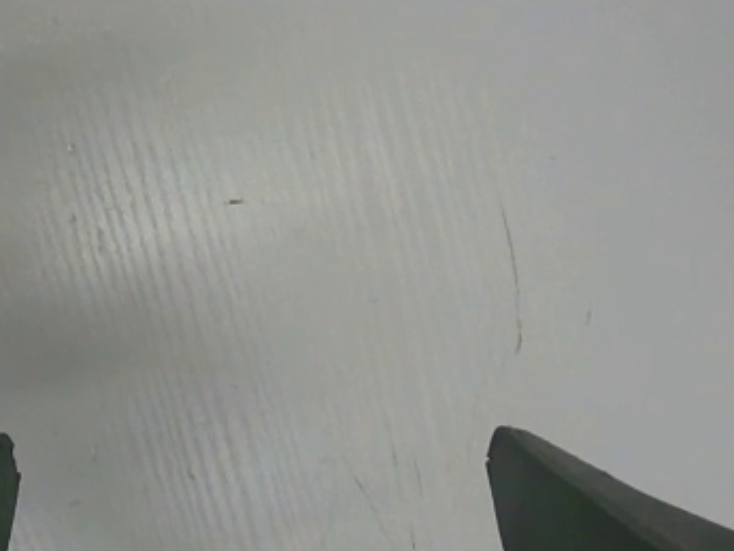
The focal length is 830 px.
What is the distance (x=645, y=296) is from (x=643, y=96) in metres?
0.067

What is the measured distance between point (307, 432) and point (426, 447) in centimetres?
4.2

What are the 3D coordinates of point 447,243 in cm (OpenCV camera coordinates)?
(2.5, -1.0, 26.9)

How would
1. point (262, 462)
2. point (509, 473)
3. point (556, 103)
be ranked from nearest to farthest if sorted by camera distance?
point (509, 473) → point (262, 462) → point (556, 103)

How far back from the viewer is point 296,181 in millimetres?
248

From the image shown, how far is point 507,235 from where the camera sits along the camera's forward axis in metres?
0.278

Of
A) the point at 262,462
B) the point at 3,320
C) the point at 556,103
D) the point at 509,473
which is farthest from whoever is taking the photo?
the point at 556,103

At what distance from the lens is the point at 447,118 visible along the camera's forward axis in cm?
26.7

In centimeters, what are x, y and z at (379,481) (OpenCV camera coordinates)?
(0.4, 6.6, 26.4)

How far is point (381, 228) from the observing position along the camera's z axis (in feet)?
0.853

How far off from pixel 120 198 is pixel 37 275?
0.031 metres

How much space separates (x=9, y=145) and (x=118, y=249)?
40mm

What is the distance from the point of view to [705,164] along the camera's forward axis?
30.8cm

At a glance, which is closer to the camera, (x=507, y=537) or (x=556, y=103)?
(x=507, y=537)

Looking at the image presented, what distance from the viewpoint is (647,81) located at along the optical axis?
0.296m

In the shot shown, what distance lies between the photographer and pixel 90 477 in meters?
0.227

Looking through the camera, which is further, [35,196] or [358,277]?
[358,277]

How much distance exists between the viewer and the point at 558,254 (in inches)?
11.27

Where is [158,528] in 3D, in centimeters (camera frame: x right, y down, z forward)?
(-6.2, 7.5, 23.5)

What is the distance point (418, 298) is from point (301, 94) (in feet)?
0.237

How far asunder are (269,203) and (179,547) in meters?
0.106

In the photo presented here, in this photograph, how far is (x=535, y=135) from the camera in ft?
0.919

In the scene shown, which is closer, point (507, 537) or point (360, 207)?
point (507, 537)
